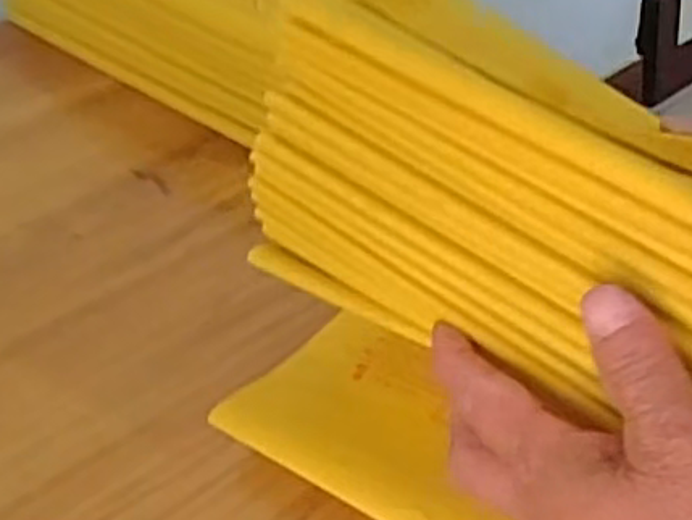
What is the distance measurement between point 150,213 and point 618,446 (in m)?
0.367

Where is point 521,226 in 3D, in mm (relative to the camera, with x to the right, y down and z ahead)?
(56, -11, 310)

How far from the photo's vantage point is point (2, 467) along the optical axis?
0.449m

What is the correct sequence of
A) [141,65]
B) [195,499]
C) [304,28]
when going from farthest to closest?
[141,65] > [195,499] > [304,28]

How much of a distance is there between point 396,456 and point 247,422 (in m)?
0.063

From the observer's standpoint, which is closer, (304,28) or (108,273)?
(304,28)

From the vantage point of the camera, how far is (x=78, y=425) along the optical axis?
45.9 centimetres

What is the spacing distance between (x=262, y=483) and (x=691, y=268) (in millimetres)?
218

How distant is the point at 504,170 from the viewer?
0.310m

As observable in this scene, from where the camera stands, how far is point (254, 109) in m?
0.575

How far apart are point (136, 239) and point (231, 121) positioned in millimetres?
95

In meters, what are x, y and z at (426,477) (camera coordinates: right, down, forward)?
(0.032, 0.084, 0.379)

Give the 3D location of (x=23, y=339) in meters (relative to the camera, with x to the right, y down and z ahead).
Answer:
(-0.149, 0.040, 0.513)

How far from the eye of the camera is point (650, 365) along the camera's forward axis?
0.253 meters

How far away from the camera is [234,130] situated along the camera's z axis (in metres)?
0.607

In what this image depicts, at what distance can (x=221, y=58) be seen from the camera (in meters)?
0.577

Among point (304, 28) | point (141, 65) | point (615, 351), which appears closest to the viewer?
point (615, 351)

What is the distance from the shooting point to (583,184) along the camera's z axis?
291mm

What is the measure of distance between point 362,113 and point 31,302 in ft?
0.846

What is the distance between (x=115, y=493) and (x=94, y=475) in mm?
14

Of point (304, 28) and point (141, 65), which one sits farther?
point (141, 65)

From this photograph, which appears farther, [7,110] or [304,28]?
[7,110]

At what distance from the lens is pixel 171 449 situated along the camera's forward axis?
1.453 feet
